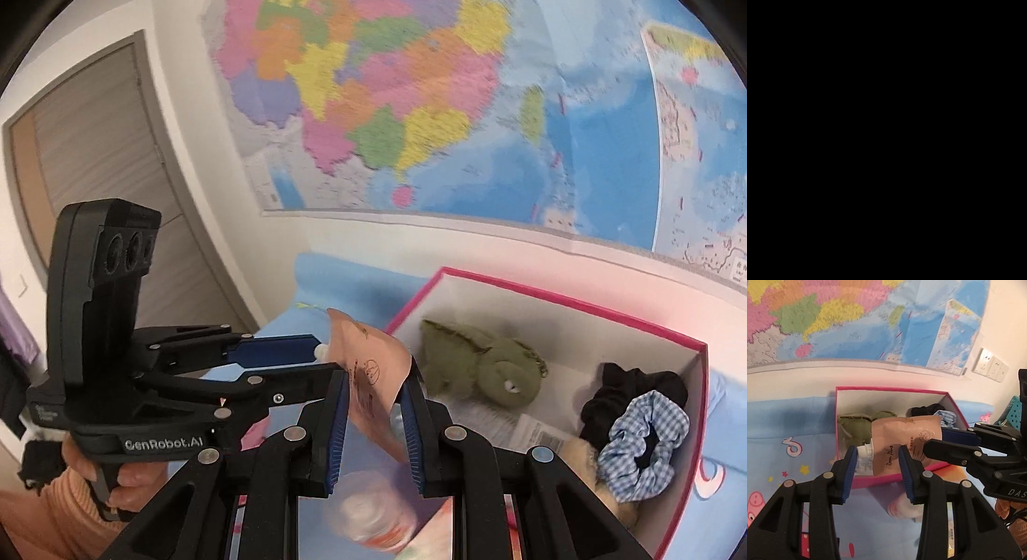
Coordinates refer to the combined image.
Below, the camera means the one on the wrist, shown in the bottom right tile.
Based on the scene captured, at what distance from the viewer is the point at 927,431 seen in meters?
0.12

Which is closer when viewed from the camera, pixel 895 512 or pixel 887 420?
pixel 887 420

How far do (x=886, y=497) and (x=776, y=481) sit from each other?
217 millimetres

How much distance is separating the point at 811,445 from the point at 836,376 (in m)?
0.16

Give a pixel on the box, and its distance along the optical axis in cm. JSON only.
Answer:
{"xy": [892, 390], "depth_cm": 28.1}

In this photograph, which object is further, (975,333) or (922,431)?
(975,333)

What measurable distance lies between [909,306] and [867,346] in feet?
0.39

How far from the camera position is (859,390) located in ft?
0.85

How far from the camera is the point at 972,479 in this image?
0.28 meters

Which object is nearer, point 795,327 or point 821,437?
point 795,327

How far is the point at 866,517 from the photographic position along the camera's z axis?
0.19 m

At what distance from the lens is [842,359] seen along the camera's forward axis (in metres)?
0.24

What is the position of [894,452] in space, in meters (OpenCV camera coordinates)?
(0.006, 0.029, 0.119)

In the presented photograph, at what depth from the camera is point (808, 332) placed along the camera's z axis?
0.17 meters

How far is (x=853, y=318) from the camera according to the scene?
0.18 metres

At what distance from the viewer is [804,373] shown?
0.758 ft

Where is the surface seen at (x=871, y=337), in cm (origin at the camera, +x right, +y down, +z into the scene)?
(-2.7, -15.4, 21.8)

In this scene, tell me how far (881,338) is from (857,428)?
6.92 inches
